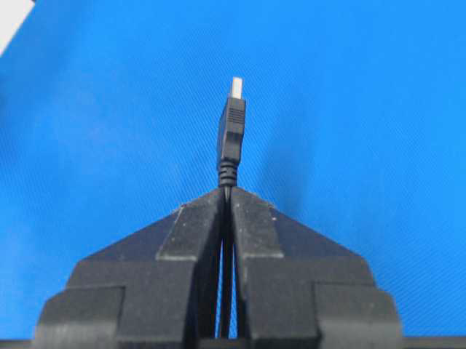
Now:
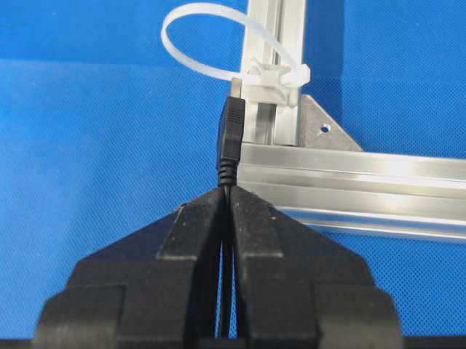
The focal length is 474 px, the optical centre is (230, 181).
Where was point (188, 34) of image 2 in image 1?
out of view
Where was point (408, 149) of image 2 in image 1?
out of view
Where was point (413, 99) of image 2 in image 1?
out of view
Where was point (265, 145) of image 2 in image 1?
out of view
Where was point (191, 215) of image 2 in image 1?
on the gripper
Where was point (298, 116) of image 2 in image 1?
out of view
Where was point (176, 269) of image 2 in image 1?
on the gripper
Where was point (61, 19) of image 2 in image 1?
out of view
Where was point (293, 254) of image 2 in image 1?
on the gripper
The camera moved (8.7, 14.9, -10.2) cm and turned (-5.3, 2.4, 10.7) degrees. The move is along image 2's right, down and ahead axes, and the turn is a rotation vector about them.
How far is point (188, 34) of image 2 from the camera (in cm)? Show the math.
In image 1: out of view, so can't triangulate
Depth by eye ~ 26.9 cm
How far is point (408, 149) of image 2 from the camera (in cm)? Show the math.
In image 1: out of view, so can't triangulate
Depth by eye ~ 23.3 cm
